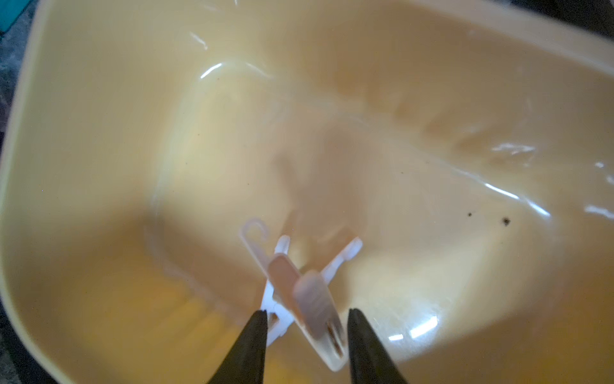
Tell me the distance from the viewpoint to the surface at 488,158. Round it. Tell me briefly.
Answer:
I'd estimate 9 cm.
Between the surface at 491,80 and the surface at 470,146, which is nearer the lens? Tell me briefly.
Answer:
That would be the surface at 491,80.
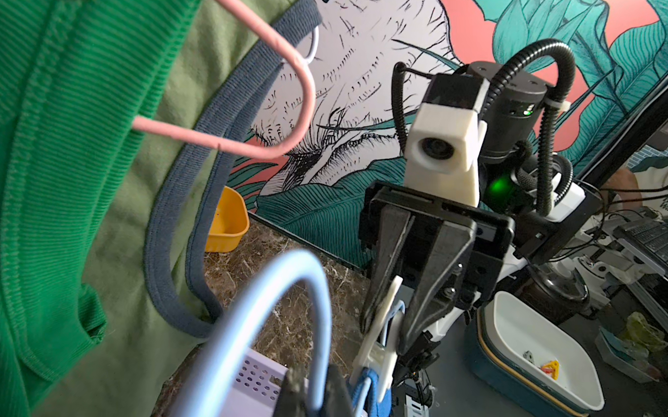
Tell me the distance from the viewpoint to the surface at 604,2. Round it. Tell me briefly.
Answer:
I'd estimate 62 cm.
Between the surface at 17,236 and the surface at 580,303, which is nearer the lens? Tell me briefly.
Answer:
That would be the surface at 17,236.
